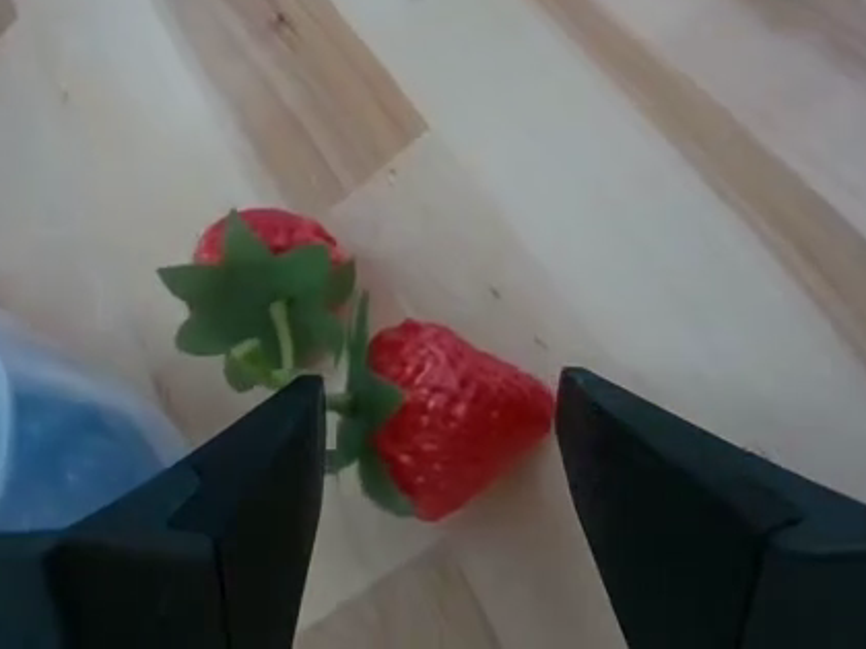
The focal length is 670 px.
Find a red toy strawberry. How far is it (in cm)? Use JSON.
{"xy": [444, 411], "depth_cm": 10.0}
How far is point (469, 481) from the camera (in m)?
0.104
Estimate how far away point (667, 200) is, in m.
0.122
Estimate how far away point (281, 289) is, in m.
0.120
